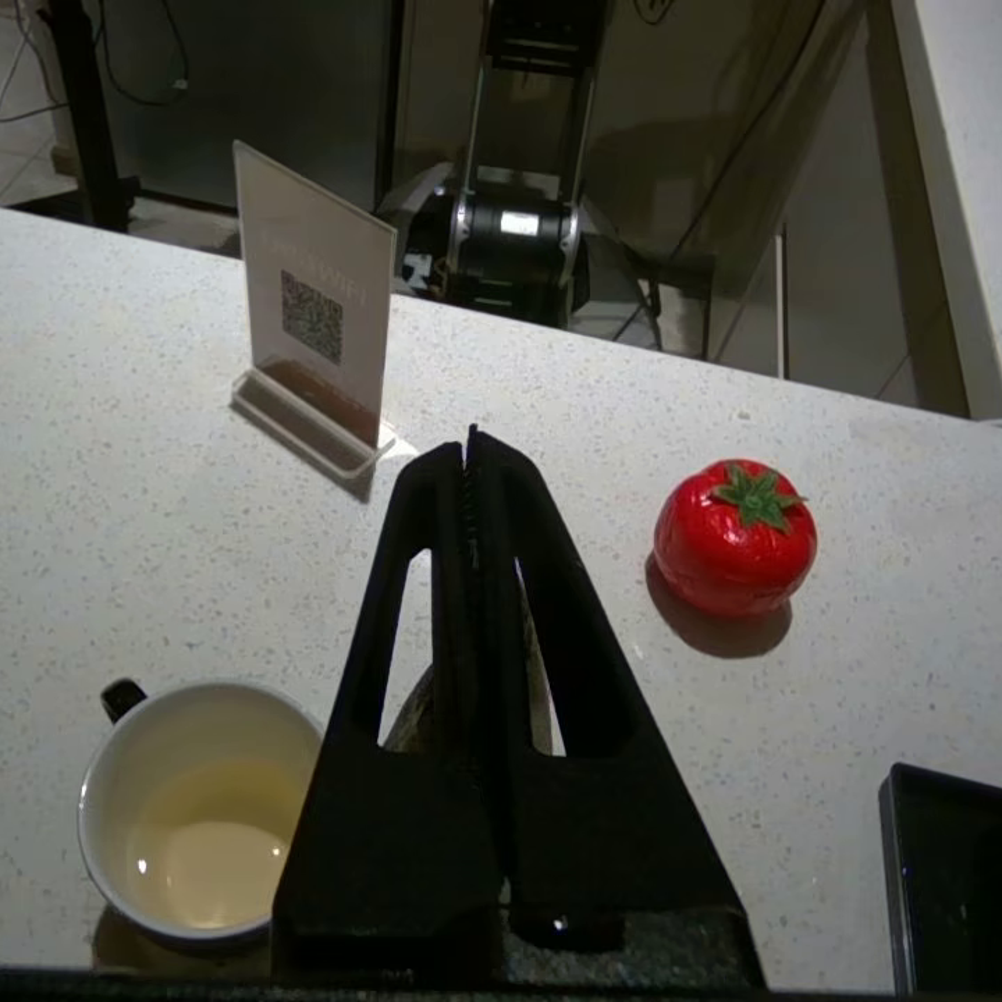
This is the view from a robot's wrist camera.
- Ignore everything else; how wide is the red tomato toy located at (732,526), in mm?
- I'd estimate 74 mm.
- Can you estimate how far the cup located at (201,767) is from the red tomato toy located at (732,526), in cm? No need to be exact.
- Somewhere around 27 cm.
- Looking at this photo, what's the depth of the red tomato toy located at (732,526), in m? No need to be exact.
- The depth is 0.44 m.
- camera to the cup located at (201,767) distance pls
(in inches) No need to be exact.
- The depth is 14 in.
